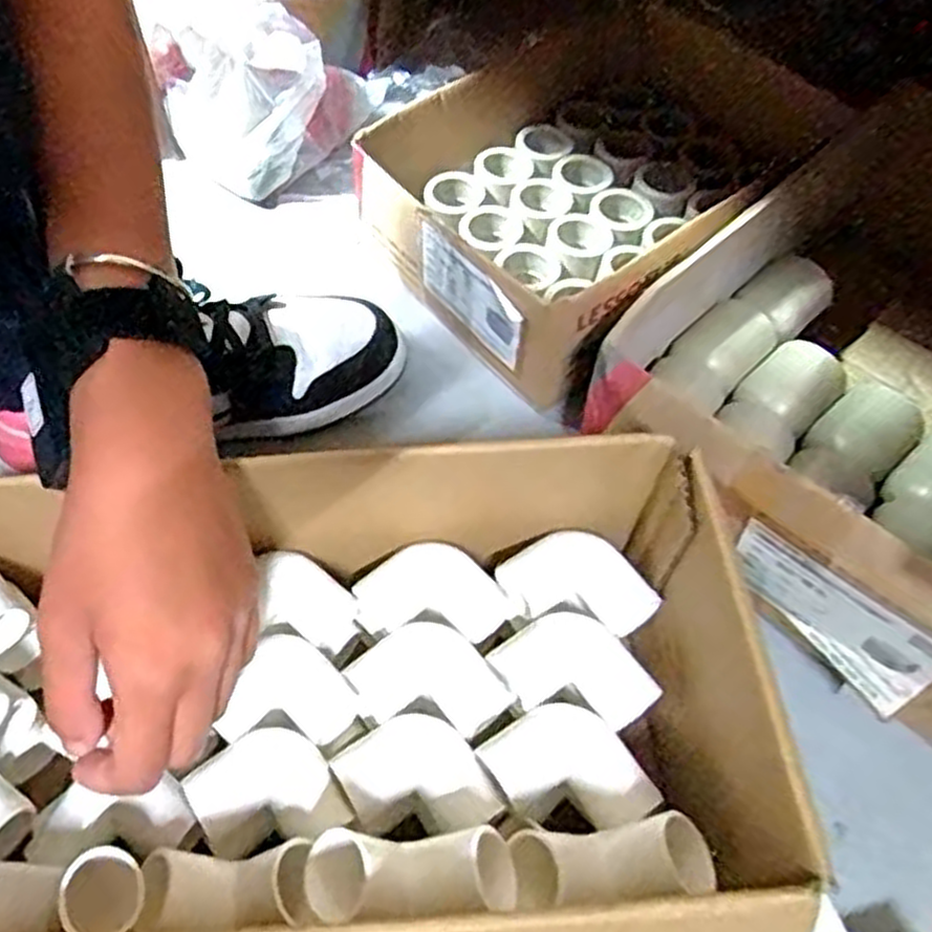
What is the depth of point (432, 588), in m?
0.390
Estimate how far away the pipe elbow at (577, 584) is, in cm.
39.1
